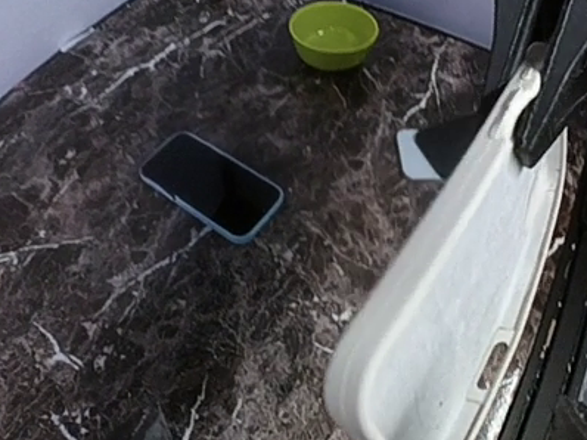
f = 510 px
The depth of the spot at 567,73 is 13.4 cm.
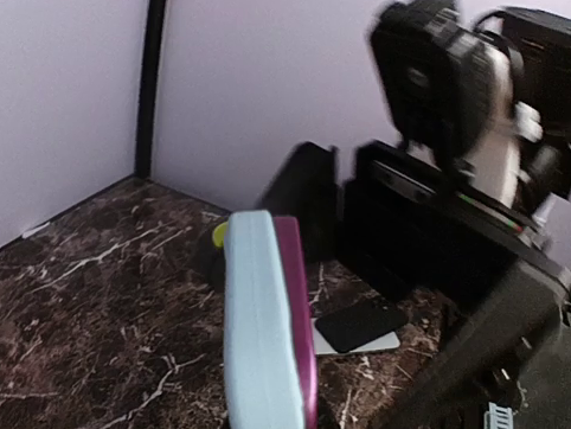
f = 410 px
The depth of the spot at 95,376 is 43.1 cm.
